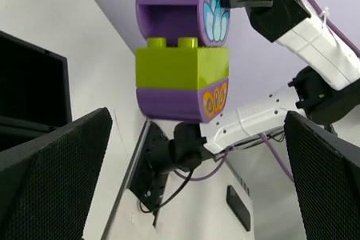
Going 0.03 m along the direction the fingers point: short of the yellow-green brick located at (181, 66) still? Yes or no? No
Tell me the gap between the fingertips and the rounded purple brick located at (181, 4). Estimated at 0.05 m.
pointing line of jaws within 0.04 m of the yellow-green brick located at (181, 66)
Yes or no? Yes
